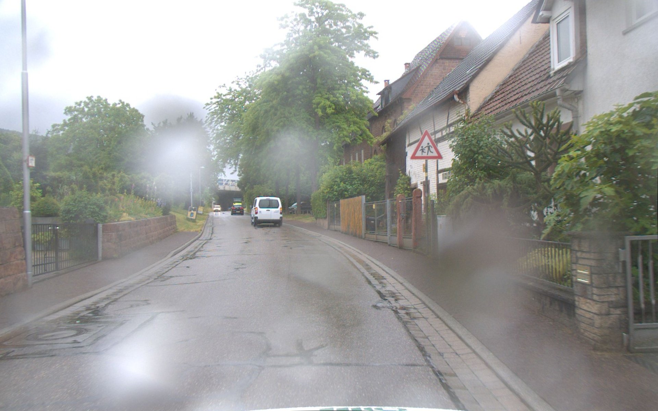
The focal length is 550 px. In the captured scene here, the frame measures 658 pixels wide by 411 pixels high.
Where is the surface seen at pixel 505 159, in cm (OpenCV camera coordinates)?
(301, -71, 974)

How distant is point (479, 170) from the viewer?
38.0 feet

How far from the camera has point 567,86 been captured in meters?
11.5

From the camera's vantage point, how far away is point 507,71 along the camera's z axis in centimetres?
1858

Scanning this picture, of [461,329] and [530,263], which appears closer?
[461,329]

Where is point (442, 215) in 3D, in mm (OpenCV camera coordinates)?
(2220, 254, 11375)

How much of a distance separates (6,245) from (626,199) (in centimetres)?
951

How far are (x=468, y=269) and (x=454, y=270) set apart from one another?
79 centimetres

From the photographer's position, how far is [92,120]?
228 feet

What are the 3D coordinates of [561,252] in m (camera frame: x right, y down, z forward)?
(2.75, 0.58, 6.70)

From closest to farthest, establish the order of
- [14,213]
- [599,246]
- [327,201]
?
1. [599,246]
2. [14,213]
3. [327,201]

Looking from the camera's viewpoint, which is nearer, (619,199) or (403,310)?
(619,199)

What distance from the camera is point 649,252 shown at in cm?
601

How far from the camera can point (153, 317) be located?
758 cm

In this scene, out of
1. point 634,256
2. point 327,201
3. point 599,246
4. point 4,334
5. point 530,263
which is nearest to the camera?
point 599,246

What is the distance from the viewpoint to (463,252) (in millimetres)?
10880

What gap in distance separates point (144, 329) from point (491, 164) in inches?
297

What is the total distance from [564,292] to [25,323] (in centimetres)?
692

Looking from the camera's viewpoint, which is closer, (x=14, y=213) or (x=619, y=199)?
(x=619, y=199)

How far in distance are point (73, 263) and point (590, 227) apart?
39.8ft

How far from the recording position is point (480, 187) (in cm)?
1025

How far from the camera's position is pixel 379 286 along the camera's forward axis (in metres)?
9.83

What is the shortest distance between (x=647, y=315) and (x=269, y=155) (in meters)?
44.4
